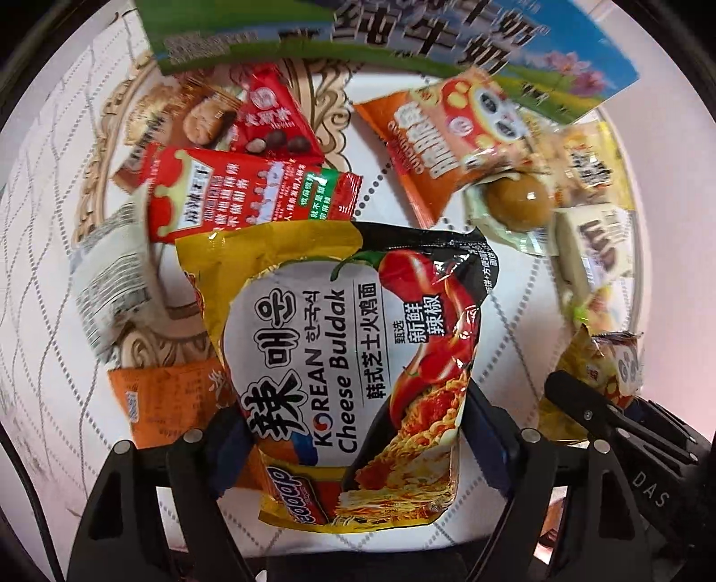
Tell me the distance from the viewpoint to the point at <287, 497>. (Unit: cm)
approx. 8.2 centimeters
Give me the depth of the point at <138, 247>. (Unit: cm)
approx. 11.5 centimeters
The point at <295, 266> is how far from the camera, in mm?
approx. 78 millimeters
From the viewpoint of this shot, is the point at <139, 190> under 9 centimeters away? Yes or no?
no
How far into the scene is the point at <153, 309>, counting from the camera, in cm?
approx. 12.5 centimeters
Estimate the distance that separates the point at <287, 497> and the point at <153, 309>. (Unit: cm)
approx. 12.2 centimeters
